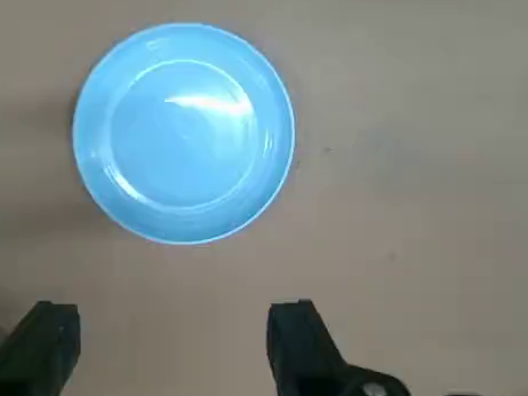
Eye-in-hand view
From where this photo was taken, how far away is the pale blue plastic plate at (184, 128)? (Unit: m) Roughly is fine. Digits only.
0.41
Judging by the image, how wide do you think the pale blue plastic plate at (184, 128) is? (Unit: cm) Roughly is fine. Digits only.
20
